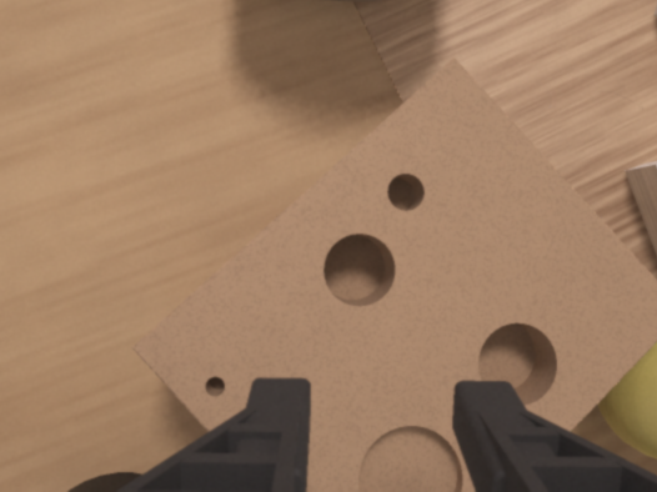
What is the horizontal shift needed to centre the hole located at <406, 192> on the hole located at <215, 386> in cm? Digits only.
7.0
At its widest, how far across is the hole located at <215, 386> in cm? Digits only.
0.5
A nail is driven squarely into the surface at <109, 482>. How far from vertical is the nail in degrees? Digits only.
90
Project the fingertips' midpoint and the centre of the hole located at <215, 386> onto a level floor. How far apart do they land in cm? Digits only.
3.5
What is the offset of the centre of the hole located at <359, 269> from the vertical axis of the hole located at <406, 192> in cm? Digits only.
2.4
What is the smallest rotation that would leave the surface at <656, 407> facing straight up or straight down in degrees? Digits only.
38
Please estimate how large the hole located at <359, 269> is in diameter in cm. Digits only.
1.9
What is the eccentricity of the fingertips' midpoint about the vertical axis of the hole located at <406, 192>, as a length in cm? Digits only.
4.3
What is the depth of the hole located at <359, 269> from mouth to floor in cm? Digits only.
1.8
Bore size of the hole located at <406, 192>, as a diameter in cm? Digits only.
1.0
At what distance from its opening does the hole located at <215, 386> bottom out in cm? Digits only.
0.7
